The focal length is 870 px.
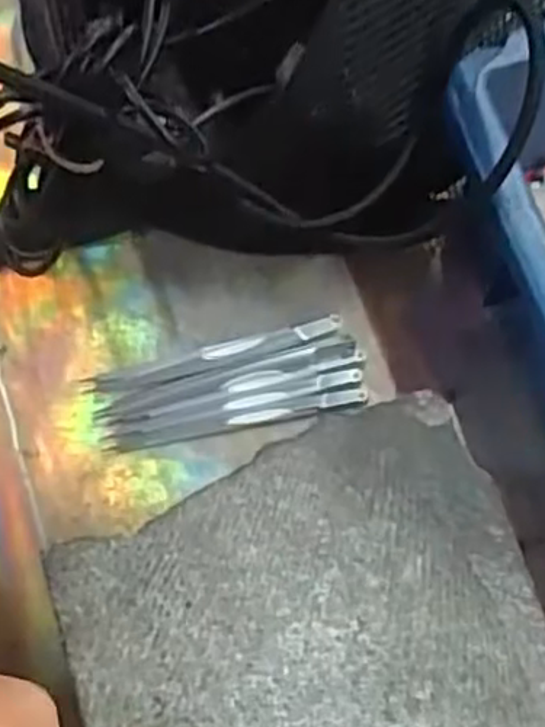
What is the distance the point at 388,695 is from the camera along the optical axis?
0.848 ft

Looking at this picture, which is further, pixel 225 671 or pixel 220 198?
pixel 220 198

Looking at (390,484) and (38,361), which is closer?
(390,484)

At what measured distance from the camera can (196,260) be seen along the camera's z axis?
15.26 inches

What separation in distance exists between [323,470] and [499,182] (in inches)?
4.35

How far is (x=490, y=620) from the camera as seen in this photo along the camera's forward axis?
26.7 centimetres

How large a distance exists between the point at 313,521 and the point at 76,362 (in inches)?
5.44

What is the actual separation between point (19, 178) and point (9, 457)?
0.364 ft

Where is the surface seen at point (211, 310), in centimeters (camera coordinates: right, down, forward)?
(-2.5, -2.0, 37.4)

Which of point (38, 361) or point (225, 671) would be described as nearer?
point (225, 671)

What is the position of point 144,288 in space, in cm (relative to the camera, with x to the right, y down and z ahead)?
(-5.4, -2.9, 38.1)

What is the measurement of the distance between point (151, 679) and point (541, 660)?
12.5 cm

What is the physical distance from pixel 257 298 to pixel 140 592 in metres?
0.149

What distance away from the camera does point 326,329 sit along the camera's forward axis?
36.7 centimetres

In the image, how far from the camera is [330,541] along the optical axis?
0.918 feet

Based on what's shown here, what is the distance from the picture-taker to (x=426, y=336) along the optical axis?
1.238ft

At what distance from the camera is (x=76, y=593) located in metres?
0.275

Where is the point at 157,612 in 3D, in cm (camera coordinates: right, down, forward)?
(-3.7, 8.1, 27.2)

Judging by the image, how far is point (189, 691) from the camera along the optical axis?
261 millimetres

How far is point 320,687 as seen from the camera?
0.261m

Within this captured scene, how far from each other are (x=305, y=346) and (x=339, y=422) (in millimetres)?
72
